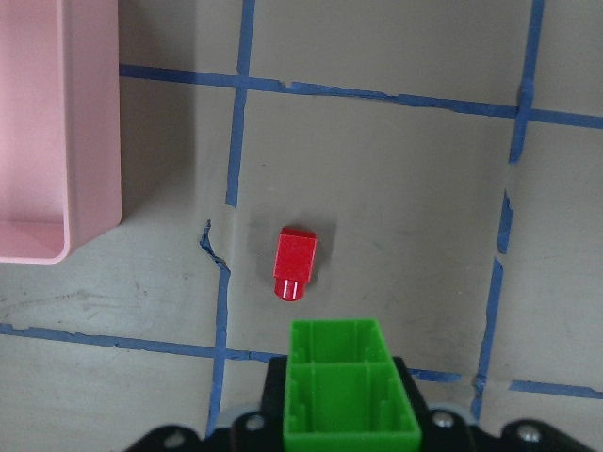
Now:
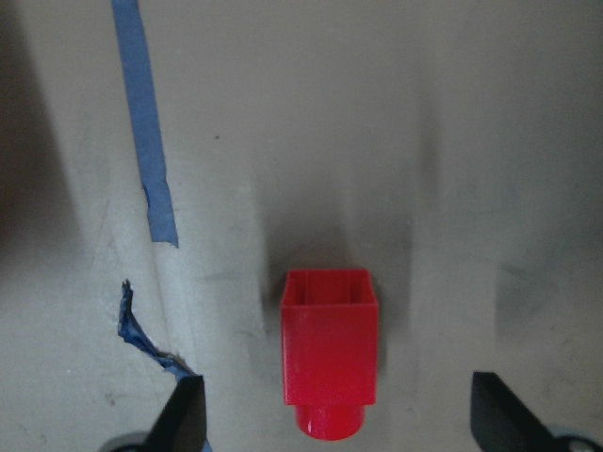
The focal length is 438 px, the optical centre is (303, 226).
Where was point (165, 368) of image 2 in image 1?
[216, 264]
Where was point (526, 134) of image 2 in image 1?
[388, 188]
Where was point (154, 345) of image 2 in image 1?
[214, 252]
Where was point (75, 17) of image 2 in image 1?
[218, 108]
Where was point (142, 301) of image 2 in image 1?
[214, 231]
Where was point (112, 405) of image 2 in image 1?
[185, 279]
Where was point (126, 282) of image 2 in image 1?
[209, 220]
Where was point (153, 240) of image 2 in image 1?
[225, 203]
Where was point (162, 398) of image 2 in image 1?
[210, 280]
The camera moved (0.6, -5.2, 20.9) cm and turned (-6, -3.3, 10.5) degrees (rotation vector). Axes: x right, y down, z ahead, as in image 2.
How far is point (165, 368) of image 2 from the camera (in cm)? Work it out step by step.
Same point in image 1: (216, 264)
Lens distortion: small
Without the rotation = (216, 264) rotated by (6, 3.3, -10.5) degrees = (246, 231)
Disparity in y = 231 - 368 = -137 px
Pixels from centre = 231 - 226 = 5 px
Depth = (focal length × move down - pixels from centre × move ahead) / disparity = (438 × (-5.2) - 5 × 20.9) / (-137) = (-2277.6 - 104.5) / (-137) = -2382.1 / (-137) = 17.4 cm
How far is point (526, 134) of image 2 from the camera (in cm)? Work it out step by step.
Same point in image 1: (388, 188)
Lens distortion: small
Without the rotation = (388, 188) rotated by (6, 3.3, -10.5) degrees = (403, 123)
Disparity in x = 403 - 526 = -123 px
Pixels from centre = 403 - 303 = 100 px
Depth = (focal length × move right - pixels from centre × move ahead) / disparity = (438 × 0.6 - 100 × 20.9) / (-123) = (262.8 - 2090) / (-123) = -1827.2 / (-123) = 14.9 cm
